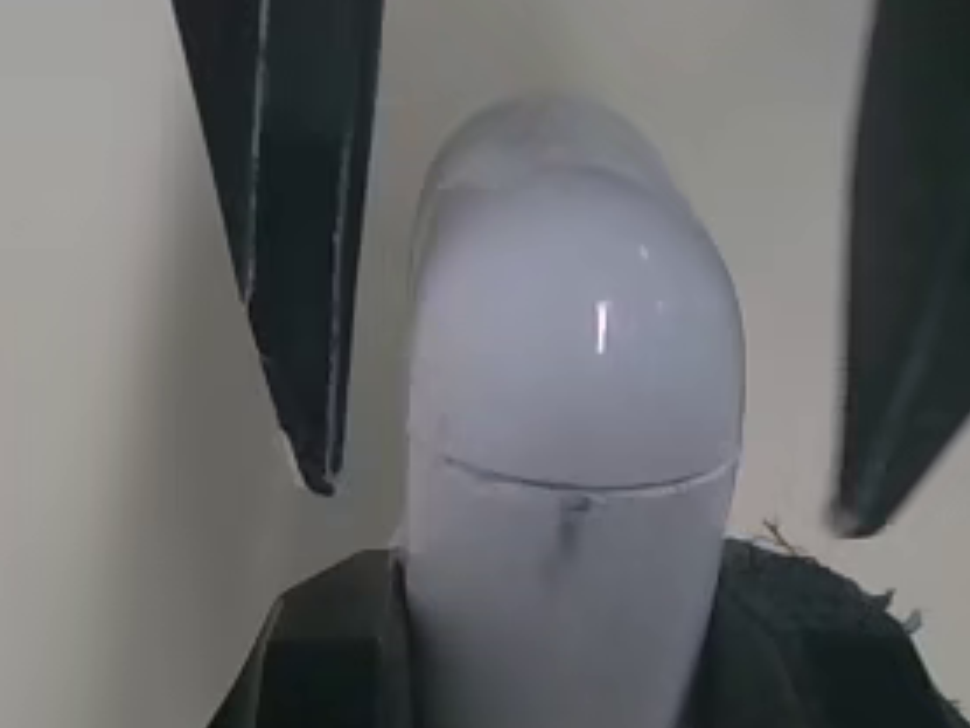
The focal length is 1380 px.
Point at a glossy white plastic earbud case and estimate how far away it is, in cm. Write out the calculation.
Position in the image: (572, 365)
Opposite edges: (410, 455), (732, 466)
Size in pixels = √((732 − 410)² + (466 − 455)²) = 322 px
True size ≈ 1.8 cm
Distance = focal length × true size ÷ size in pixels = 1380 × 1.8 ÷ 322 = 7.7 cm
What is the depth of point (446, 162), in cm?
8.5
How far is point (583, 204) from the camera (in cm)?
7.5
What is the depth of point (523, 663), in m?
0.080
